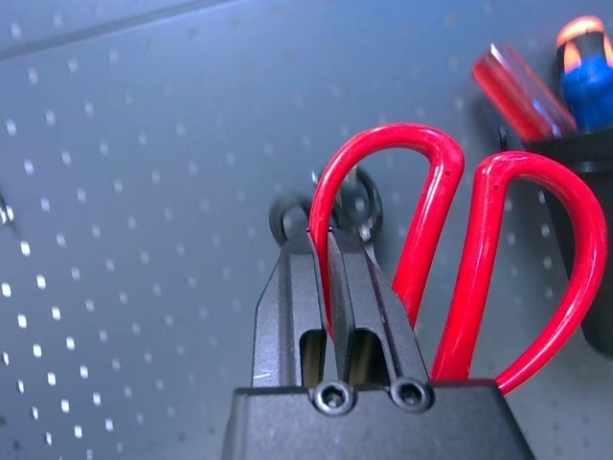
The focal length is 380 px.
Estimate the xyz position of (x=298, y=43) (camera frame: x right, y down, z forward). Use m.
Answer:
(-0.004, -0.112, 0.223)

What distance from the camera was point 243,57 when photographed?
0.738 feet

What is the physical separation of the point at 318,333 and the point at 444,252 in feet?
0.601

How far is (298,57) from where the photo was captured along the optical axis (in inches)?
8.85

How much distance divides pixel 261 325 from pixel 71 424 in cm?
23.2

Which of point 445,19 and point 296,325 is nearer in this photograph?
point 296,325

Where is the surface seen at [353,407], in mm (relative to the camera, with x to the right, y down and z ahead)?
(8, 31, 66)

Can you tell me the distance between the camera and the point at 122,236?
0.241 m

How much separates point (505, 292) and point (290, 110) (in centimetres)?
18.4

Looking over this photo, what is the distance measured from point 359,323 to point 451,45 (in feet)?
0.654

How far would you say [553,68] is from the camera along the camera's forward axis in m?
0.220

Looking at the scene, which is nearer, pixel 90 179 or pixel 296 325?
pixel 296 325

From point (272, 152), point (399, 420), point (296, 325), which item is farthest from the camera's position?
point (272, 152)

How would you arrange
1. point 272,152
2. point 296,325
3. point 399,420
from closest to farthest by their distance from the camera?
point 399,420
point 296,325
point 272,152

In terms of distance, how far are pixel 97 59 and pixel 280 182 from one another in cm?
13.1

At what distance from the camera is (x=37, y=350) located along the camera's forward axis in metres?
0.242

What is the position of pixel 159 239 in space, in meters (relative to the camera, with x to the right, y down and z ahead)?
(-0.094, 0.004, 0.242)

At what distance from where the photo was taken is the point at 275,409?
6.5 centimetres

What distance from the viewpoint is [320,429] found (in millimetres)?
62

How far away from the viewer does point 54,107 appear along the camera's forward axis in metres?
0.227

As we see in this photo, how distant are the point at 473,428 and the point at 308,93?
0.672ft

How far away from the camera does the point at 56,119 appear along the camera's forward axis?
0.750 feet

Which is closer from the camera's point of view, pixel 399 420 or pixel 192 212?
pixel 399 420
